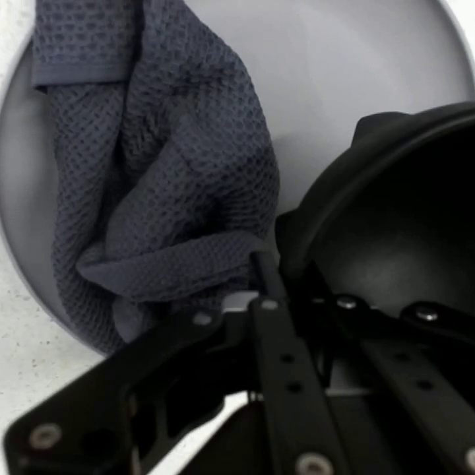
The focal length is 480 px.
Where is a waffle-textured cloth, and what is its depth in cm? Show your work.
Pixel: (164, 156)
Opposite edges: (59, 178), (273, 155)
Span in pixels = sqrt((273 - 59)**2 + (178 - 155)**2) = 215 px
True span ~ 10.0 cm
Distance from the camera = focal length * true span / span in pixels = 480 * 10.0 / 215 = 22.3 cm
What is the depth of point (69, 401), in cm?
9.1
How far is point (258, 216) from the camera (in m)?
0.23
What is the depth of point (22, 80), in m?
0.23
